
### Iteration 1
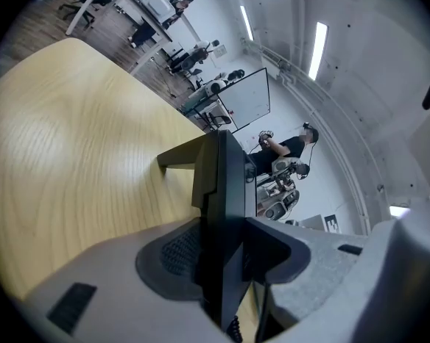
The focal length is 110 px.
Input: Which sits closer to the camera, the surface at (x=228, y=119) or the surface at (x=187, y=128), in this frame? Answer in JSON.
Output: {"estimate": "surface at (x=187, y=128)"}
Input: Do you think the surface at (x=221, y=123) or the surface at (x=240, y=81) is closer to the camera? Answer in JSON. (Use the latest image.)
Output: {"estimate": "surface at (x=240, y=81)"}

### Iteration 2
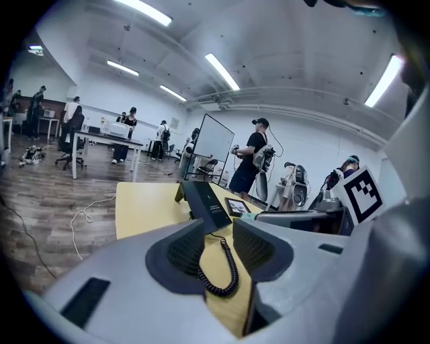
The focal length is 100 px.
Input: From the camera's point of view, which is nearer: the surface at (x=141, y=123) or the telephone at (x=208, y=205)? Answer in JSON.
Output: {"estimate": "telephone at (x=208, y=205)"}
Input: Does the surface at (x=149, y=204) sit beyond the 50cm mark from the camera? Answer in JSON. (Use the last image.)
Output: {"estimate": false}
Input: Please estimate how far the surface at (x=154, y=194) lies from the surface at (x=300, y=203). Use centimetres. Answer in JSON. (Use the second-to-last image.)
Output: {"estimate_cm": 325}
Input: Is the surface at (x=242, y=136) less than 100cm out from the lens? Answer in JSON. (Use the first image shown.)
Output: {"estimate": false}
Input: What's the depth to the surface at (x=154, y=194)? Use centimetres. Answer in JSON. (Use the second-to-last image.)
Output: {"estimate_cm": 12}
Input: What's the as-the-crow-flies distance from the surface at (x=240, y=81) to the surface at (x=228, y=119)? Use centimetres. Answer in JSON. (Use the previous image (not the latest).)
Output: {"estimate_cm": 136}
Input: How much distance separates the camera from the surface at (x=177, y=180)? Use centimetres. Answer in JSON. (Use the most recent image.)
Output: {"estimate_cm": 243}
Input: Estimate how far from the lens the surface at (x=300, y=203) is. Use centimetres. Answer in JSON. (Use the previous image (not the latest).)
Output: {"estimate_cm": 236}
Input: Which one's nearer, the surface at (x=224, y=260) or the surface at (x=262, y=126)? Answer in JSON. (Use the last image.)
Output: {"estimate": "surface at (x=224, y=260)"}
